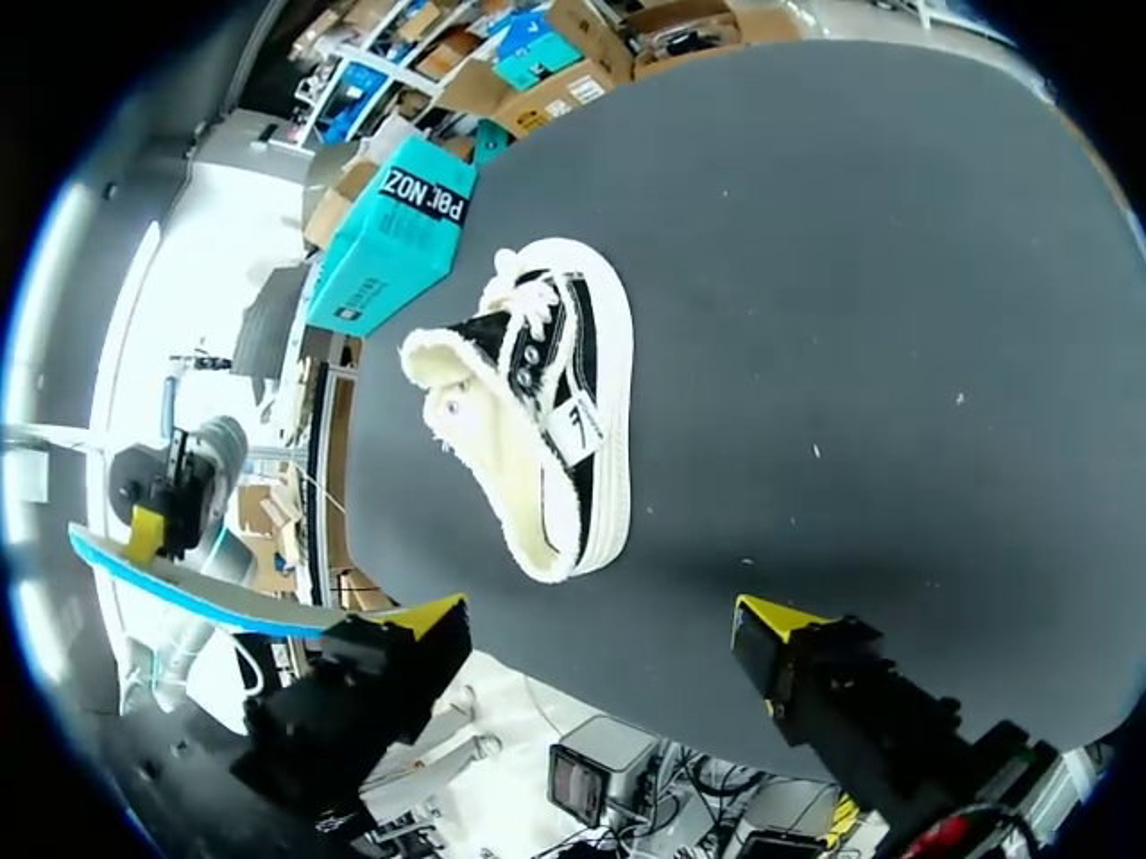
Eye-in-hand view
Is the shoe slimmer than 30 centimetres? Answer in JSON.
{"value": true}
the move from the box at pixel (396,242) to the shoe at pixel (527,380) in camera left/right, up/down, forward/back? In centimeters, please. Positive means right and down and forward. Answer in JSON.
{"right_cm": 22.0, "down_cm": 23.5, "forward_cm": -17.4}
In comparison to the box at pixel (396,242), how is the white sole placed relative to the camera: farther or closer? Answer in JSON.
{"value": "closer"}
